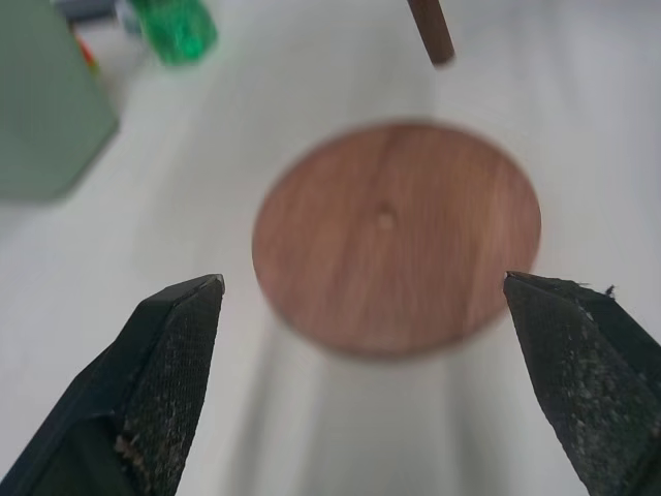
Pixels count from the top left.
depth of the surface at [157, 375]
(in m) about 0.07 m
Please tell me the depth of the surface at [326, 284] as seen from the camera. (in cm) about 19 cm
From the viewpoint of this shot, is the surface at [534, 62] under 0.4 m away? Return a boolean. true
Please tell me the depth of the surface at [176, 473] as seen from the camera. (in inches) about 3 in
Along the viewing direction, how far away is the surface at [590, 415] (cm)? about 7 cm
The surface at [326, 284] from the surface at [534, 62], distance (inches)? about 8 in
